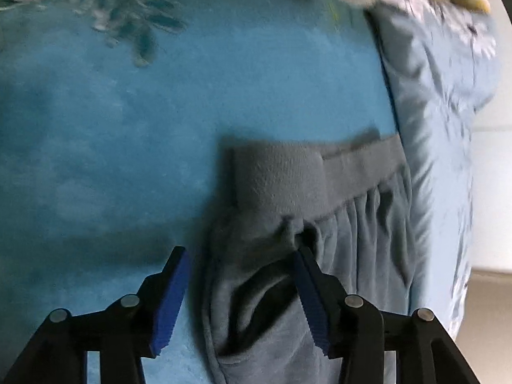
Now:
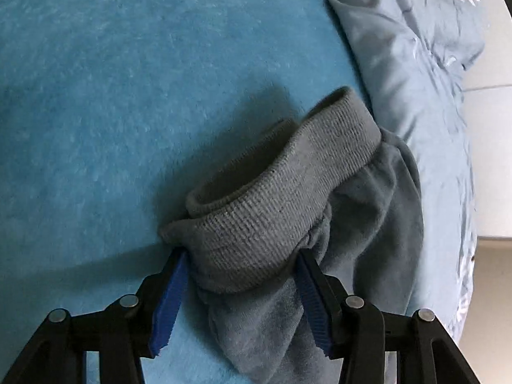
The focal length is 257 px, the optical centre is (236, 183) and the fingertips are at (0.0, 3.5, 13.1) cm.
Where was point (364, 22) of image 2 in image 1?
[407, 90]
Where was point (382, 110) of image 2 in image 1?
[410, 154]
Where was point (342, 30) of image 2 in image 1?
[389, 91]
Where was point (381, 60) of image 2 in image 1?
[415, 119]
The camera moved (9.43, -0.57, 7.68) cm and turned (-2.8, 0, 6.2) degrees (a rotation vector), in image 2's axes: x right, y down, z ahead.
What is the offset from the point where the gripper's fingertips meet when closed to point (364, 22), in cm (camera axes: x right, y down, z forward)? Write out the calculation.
Match in image 1: (407, 90)
Lens distortion: too large to triangulate
Depth ≈ 20.6 cm
Right of the camera ≈ 13.4 cm
Down from the camera ≈ -17.0 cm
Offset = (right, down, depth) - fingertips = (13.4, -17.0, 20.6) - (0.0, 3.5, 13.1) = (13.4, -20.5, 7.5) cm
Would the fingertips close on that exact spot? no
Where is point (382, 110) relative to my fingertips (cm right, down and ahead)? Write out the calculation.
Match in image 1: (410, 154)
Lens distortion: too large to triangulate
Depth ≈ 23.5 cm
Right of the camera ≈ 15.6 cm
Down from the camera ≈ -7.8 cm
Offset = (right, down, depth) - fingertips = (15.6, -7.8, 23.5) - (0.0, 3.5, 13.1) = (15.6, -11.3, 10.4) cm
Would the fingertips close on that exact spot? no
